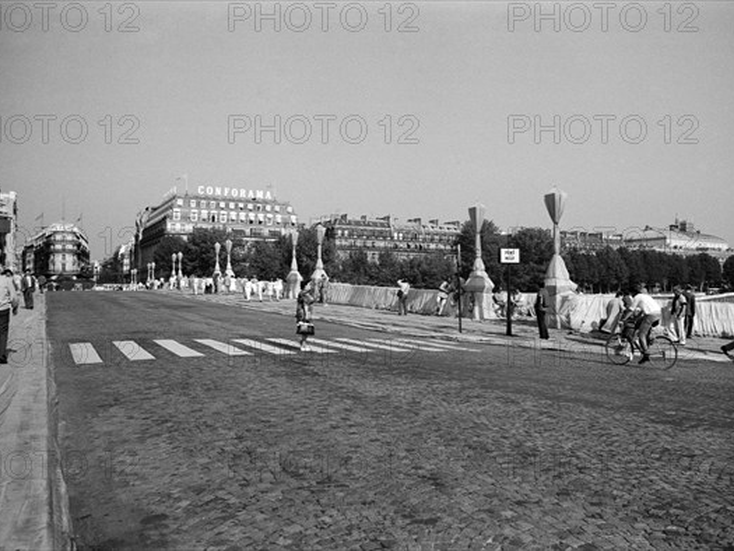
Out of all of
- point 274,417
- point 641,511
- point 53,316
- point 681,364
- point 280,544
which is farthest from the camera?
point 53,316

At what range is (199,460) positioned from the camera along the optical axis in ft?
18.5

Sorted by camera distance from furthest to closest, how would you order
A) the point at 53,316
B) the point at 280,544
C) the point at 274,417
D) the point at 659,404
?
the point at 53,316 → the point at 659,404 → the point at 274,417 → the point at 280,544

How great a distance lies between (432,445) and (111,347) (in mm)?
10698

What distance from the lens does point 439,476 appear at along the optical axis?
5.29 m

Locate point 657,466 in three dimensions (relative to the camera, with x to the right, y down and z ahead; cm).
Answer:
(260, 171, 573)

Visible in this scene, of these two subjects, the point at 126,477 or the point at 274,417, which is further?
the point at 274,417

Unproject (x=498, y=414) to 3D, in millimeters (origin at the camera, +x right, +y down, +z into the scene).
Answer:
(1601, 1697, 7790)

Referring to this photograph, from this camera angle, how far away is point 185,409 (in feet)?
25.6

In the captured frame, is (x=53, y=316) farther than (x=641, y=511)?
Yes

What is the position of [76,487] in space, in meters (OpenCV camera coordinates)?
(-2.30, 1.67, 5.04)

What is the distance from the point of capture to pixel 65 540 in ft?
12.6

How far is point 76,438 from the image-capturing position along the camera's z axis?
6.53 m

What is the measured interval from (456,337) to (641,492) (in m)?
14.0

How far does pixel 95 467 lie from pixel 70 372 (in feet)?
20.0

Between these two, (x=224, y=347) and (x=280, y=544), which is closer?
(x=280, y=544)

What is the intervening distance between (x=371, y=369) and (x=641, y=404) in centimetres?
454

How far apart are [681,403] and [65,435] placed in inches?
313

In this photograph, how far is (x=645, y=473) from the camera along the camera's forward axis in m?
5.51

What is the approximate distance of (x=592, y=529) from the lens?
427 cm

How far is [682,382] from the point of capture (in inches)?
446

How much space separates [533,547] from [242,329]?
55.4 feet

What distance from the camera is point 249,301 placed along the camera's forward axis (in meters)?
41.7
